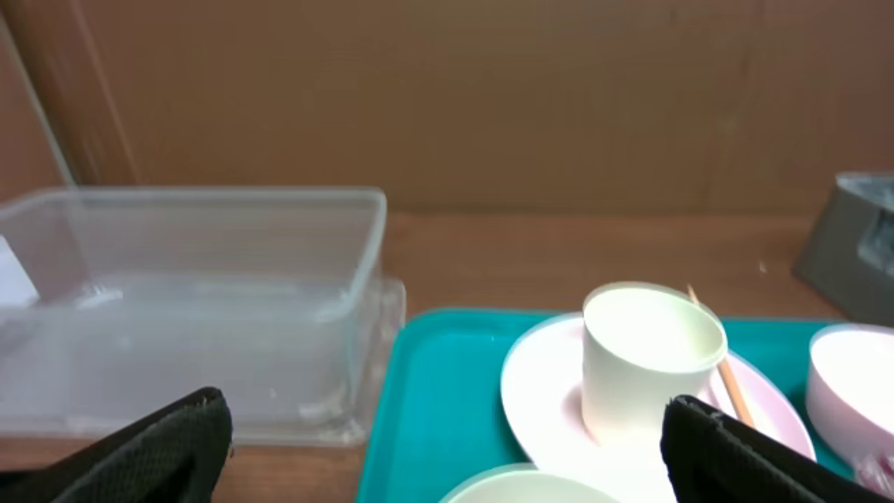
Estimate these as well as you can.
1. Which side, left or right, should the arm veer to avoid clipping the cup?
Left.
2. Suppose the cup were carried across to the other side of the gripper. Would the gripper then be to the right of it, as the camera sees it?
Yes.
3. If I push the white bowl at 852,348 from its right side, will it move away from the centre or toward the centre of the photo?
Toward the centre.
